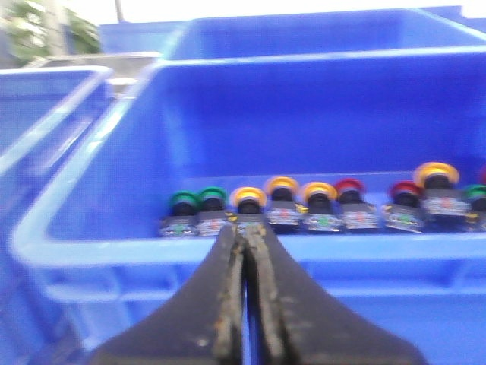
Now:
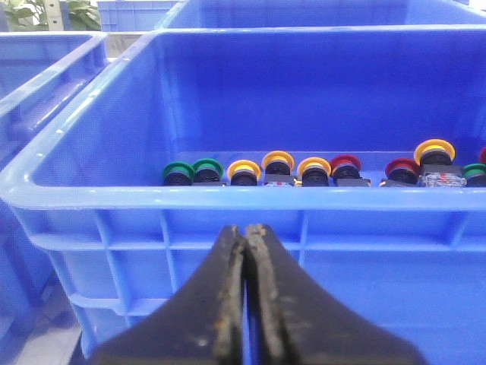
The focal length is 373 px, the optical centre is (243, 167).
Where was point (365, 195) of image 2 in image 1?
[367, 243]
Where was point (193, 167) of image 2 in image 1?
[199, 196]
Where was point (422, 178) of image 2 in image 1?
[426, 203]
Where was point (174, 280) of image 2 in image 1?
hidden
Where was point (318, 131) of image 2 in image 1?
[320, 154]
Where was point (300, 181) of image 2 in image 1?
[306, 207]
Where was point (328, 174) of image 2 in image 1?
[333, 199]
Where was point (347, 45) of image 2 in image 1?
[345, 71]
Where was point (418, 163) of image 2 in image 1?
[421, 187]
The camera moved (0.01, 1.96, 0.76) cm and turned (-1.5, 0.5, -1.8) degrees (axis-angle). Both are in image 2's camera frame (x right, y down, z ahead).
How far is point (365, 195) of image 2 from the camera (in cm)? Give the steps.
Same point in image 1: (367, 243)
Lens distortion: small
With the camera's turn undone = (367, 243) rotated by (1.5, -0.5, 1.8) degrees = (361, 236)
Shift in y = 236 - 195 = 41 px
Pixels from centre = 236 - 167 = 69 px
Depth = (focal length * move down - pixels from centre * move ahead) / shift = (373 * 1.96 - 69 * 0.76) / 41 = (731.08 - 52.44) / 41 = 678.64 / 41 = 16.6 cm
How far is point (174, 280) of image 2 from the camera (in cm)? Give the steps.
Same point in image 1: hidden, so can't triangulate
Depth by eye ~ 19.1 cm
